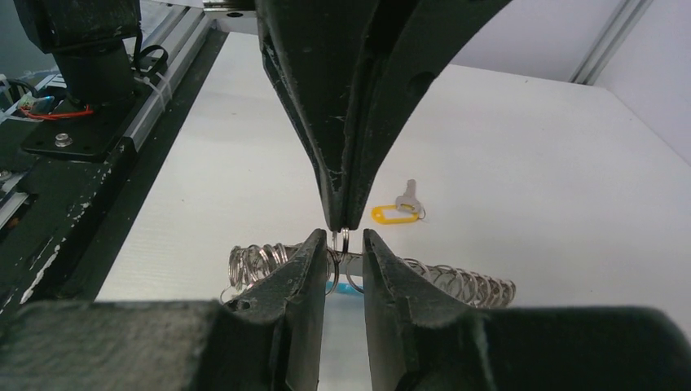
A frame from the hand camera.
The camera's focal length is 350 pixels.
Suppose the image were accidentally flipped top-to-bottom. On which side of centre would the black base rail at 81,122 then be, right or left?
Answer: Left.
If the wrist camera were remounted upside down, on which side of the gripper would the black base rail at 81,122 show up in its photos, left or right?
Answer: Right.
